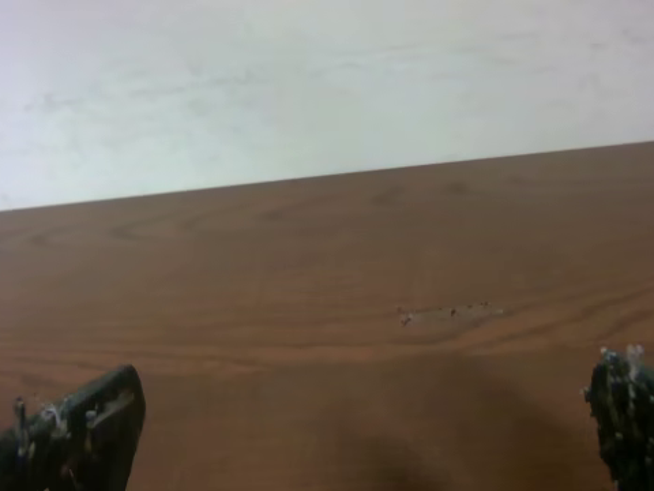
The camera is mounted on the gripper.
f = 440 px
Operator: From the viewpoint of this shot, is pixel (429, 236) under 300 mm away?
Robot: nope
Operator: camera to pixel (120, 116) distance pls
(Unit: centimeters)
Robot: Roughly 61.1 cm.
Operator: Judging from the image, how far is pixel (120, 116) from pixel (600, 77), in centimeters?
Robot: Just about 62.6 cm.
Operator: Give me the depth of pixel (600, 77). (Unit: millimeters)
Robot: 526 mm or so.
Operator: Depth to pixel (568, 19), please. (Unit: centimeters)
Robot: Looks like 49.8 cm.
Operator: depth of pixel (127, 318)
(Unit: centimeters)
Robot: About 41.7 cm from the camera.
